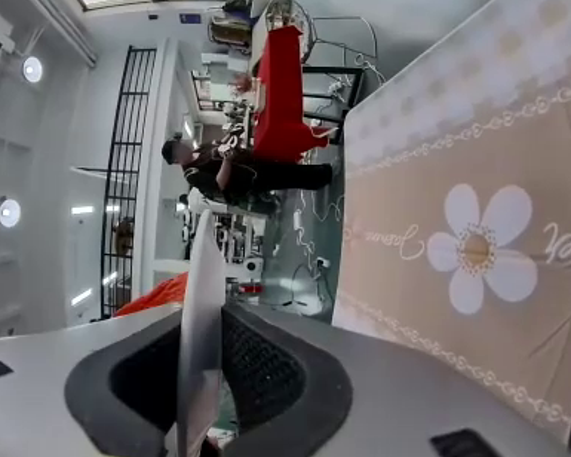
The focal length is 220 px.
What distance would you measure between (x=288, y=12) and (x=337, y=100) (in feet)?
9.135

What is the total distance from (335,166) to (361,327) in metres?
1.689

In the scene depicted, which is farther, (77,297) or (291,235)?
(77,297)

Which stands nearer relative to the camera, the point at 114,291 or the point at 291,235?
the point at 291,235

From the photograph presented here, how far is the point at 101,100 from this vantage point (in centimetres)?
357.5

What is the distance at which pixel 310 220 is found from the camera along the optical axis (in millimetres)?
2550

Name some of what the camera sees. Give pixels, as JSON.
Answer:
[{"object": "daisy", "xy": [476, 248]}]

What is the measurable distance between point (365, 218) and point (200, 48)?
579.0cm

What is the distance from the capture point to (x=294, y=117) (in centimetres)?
123.0

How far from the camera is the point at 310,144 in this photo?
1.387 m

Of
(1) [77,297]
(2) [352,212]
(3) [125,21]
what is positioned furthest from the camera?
(1) [77,297]

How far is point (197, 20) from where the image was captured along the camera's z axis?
315.4cm

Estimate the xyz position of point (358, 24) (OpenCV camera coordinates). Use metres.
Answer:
(0.707, -1.575, 1.444)

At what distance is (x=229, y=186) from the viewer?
1.690m

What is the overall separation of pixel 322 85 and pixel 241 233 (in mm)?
4145

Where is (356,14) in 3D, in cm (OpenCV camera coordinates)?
(72.7, -170.0, 143.9)

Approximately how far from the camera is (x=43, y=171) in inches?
128.14

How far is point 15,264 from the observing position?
10.064ft
